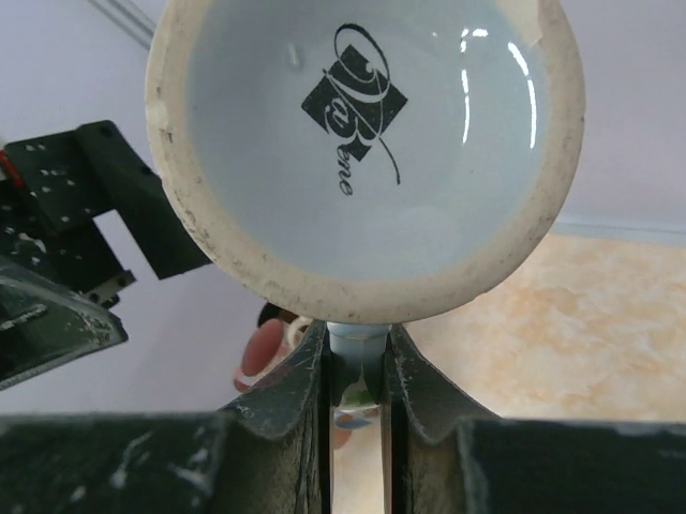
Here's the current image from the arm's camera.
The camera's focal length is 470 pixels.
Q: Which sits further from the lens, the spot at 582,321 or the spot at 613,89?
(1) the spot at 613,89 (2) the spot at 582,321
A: 2
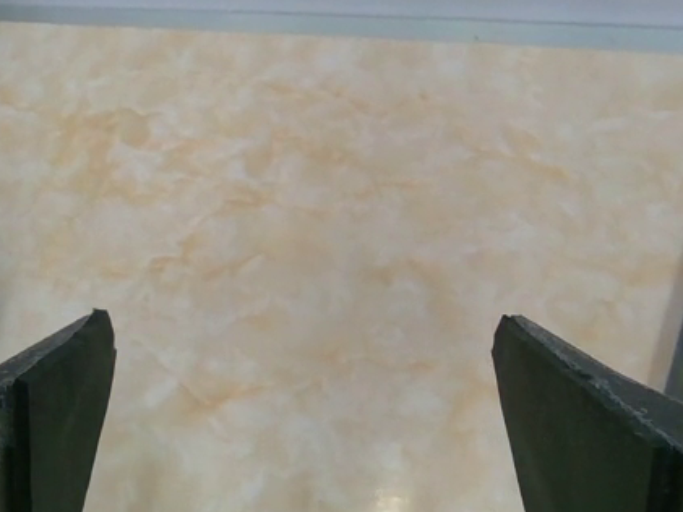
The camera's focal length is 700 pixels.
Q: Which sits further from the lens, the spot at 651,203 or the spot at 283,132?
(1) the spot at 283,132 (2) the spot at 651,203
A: 1
